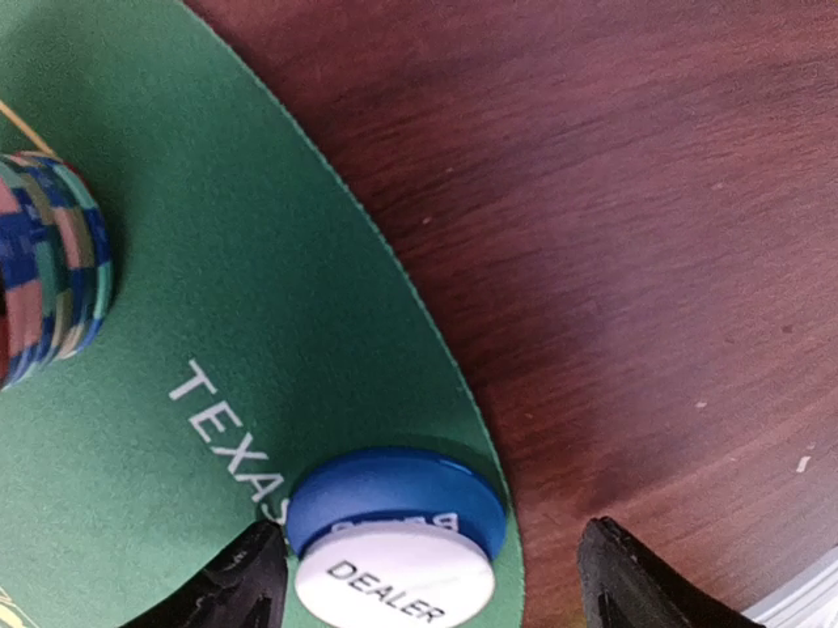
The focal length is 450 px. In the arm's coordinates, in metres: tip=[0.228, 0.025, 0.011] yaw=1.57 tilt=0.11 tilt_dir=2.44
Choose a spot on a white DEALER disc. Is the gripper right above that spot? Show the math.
White DEALER disc: pixel (394, 575)
Spot straight below the gripper: (432, 549)
Gap right in the picture ≈ -0.009 m
Gap up in the picture ≈ -0.002 m
Picture right, in the arm's axes = (cos(yaw), sin(yaw)) = (cos(1.57), sin(1.57)) = (0.001, 1.000)
Picture up, in the arm's axes = (-sin(yaw), cos(yaw)) = (-1.000, 0.001)
Move = gap right · picture right + gap up · picture up = -0.009 · (0.001, 1.000) + (-0.002) · (-1.000, 0.001) = (0.002, -0.009) m
Goal = tip + move = (0.228, 0.025) + (0.002, -0.009) = (0.230, 0.016) m
Length of the move = √(0.002² + (-0.009)²) = 0.009 m
Lined up (within 0.02 m)? 0.009 < 0.02, so yes
